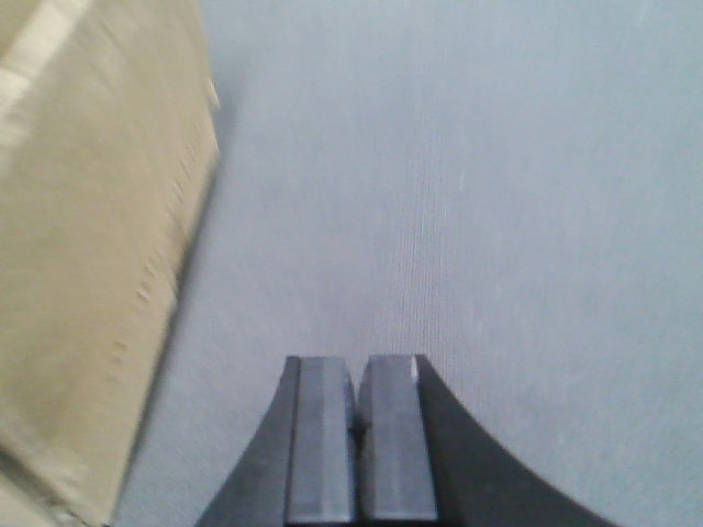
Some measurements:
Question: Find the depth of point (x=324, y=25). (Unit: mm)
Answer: Roughly 638 millimetres.

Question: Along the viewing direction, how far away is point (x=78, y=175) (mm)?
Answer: Roughly 213 millimetres.

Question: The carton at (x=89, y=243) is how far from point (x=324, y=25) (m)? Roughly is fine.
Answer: Roughly 0.49 metres.

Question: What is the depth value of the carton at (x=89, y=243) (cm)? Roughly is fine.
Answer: Roughly 23 centimetres.

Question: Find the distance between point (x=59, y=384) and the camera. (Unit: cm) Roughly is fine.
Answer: Roughly 22 centimetres.

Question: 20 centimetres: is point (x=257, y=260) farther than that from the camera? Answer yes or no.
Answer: Yes.

